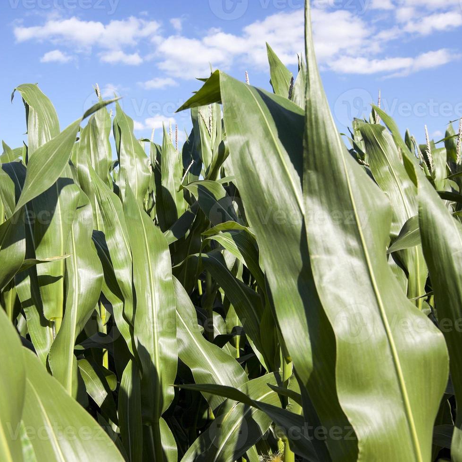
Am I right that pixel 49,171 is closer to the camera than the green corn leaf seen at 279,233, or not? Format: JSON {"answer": false}
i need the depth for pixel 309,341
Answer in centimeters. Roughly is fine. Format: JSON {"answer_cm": 60}
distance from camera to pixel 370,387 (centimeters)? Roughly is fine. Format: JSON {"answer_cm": 57}
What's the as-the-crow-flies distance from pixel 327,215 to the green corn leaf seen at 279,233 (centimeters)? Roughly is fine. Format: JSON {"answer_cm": 5}
